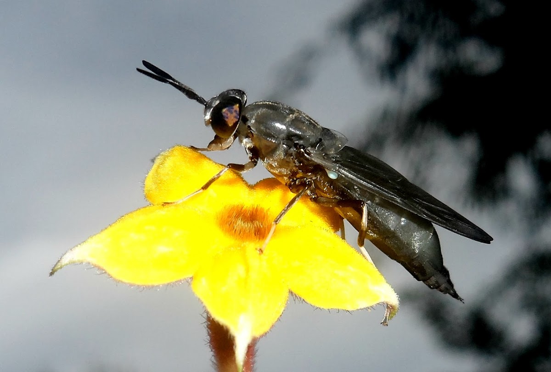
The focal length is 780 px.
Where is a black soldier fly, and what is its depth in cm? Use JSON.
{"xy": [335, 179], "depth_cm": 4.7}
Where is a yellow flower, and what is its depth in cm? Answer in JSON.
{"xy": [233, 248], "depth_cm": 3.8}
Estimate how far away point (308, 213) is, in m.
0.044
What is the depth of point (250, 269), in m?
0.036
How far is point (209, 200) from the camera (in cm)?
4.2
